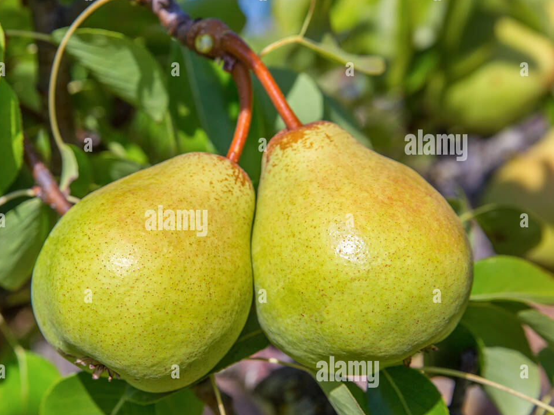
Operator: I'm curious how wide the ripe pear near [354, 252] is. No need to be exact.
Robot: 3 inches
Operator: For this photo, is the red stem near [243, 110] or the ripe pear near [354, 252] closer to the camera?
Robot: the ripe pear
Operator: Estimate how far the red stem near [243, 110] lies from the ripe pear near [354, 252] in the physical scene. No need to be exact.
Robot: 3 inches
